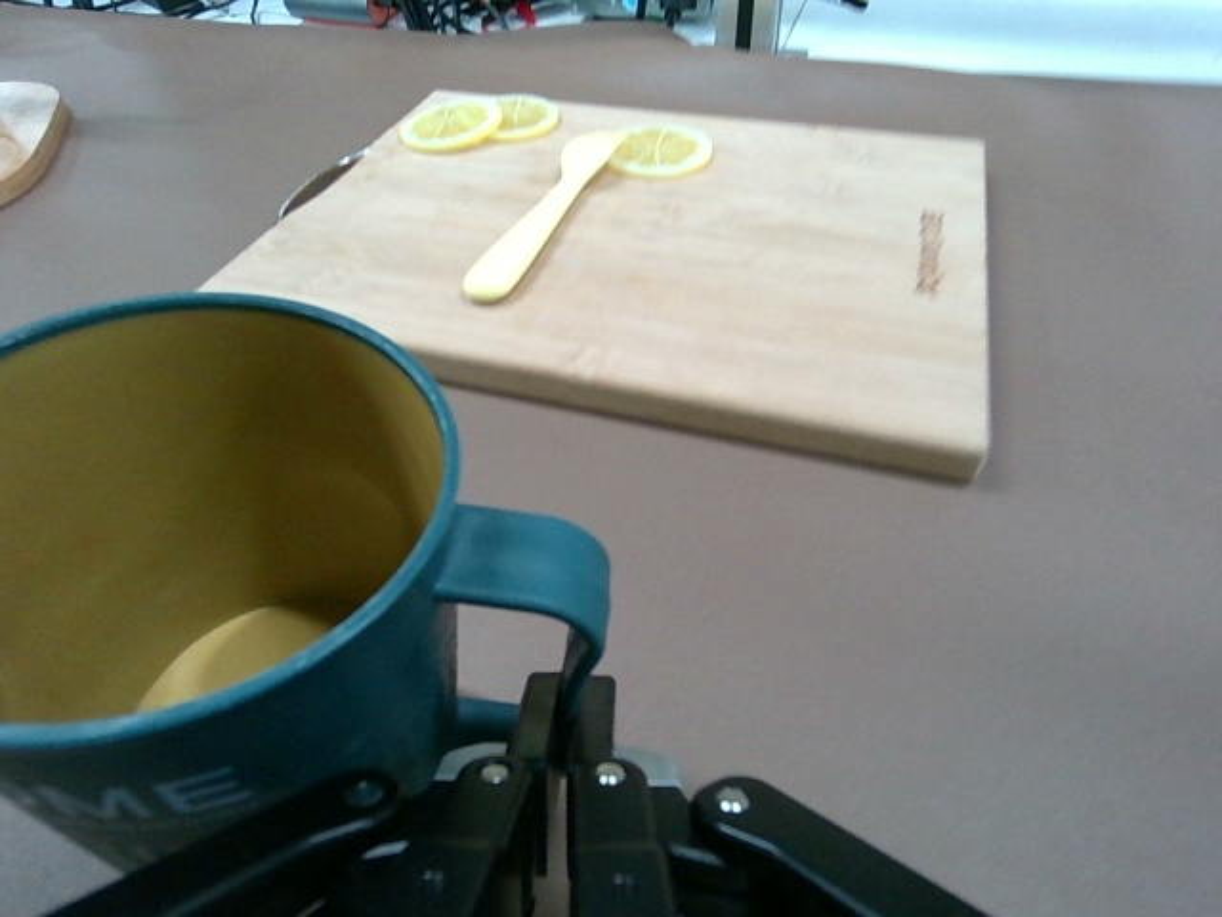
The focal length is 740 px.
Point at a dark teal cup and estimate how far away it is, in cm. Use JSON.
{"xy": [243, 553], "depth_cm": 15.6}
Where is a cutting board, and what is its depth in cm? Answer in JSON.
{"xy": [787, 297], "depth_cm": 30.6}
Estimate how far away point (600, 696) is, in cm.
15.0
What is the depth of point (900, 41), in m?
0.572
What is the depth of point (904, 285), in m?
0.308
